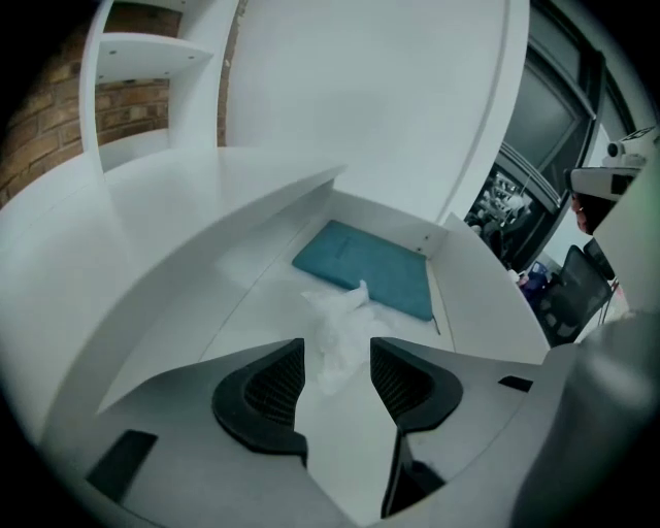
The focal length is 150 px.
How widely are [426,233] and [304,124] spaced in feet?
1.920

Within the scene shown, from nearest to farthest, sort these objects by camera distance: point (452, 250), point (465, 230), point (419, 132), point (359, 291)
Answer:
point (359, 291)
point (465, 230)
point (452, 250)
point (419, 132)

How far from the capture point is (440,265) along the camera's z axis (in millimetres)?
267

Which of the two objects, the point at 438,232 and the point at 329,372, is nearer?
the point at 329,372

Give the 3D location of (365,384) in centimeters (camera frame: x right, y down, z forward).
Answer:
(3.2, 11.7, 12.8)

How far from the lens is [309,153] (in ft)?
1.773

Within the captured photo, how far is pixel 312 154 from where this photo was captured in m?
0.541

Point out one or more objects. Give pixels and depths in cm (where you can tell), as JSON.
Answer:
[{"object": "open white desk drawer", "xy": [483, 302]}, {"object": "flat teal book", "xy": [368, 269], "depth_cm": 23.6}]

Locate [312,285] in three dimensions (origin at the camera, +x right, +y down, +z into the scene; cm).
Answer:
(-2.6, 2.9, 20.5)

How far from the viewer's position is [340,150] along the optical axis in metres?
0.512

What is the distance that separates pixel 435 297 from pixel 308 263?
0.712 feet

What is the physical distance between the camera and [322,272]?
21.4cm

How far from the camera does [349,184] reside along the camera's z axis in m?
0.588

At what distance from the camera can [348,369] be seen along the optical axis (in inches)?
5.25

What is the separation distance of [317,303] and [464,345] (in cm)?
20.1

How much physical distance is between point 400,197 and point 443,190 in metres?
0.177

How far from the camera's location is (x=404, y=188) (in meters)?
0.541

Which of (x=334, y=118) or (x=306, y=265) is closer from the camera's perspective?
(x=306, y=265)
